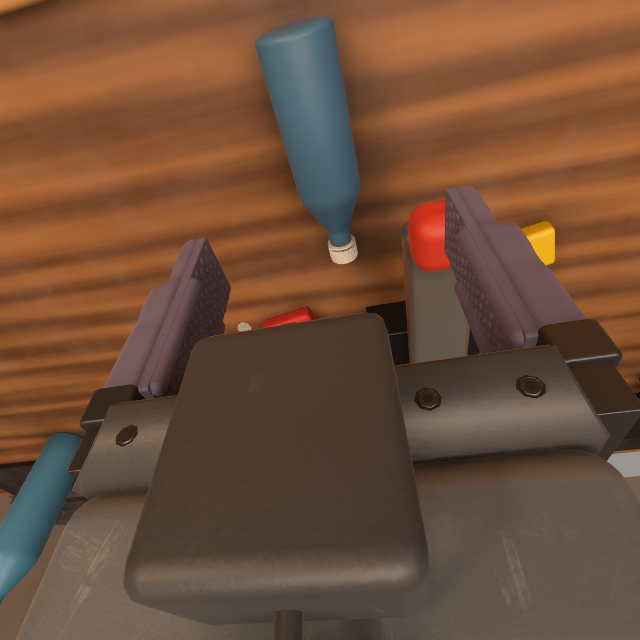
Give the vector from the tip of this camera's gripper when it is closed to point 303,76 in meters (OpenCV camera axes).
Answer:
(-0.013, -0.119, 0.076)

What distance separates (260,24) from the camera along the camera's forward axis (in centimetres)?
25.4

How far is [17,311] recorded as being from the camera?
1.444 feet

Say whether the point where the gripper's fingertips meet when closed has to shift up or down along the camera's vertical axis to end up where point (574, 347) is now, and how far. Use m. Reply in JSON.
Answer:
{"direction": "down", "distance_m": 0.038}

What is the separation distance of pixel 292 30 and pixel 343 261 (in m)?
0.176

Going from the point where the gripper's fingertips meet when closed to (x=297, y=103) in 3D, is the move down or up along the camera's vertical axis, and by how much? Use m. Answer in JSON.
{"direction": "up", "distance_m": 0.109}

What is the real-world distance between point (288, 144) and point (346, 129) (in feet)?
0.140

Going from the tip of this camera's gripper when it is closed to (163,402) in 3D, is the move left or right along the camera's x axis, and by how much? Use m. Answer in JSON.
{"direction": "left", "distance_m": 0.037}

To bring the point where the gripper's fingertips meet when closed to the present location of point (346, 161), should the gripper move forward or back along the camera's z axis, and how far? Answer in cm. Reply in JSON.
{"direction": "forward", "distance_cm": 12.1}

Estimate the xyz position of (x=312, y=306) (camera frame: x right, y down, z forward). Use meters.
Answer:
(-0.009, -0.016, 0.438)

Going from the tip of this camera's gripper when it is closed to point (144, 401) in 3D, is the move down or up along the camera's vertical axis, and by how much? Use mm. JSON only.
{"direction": "down", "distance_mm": 50}

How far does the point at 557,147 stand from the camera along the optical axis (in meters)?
0.312

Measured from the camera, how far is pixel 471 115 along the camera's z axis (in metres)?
0.294

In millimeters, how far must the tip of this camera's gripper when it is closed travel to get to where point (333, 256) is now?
194

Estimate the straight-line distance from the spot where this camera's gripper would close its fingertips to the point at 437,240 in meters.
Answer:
0.093

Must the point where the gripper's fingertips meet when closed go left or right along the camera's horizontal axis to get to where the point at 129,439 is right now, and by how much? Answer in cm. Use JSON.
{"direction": "left", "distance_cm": 4.2}

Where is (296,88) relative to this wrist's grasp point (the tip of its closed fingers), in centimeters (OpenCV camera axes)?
(-1.8, -11.5, 8.1)

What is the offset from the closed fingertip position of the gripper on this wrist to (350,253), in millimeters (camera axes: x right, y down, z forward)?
(25, -29, 187)

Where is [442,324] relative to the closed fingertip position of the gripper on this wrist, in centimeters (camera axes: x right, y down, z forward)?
(9.6, 3.6, 14.5)
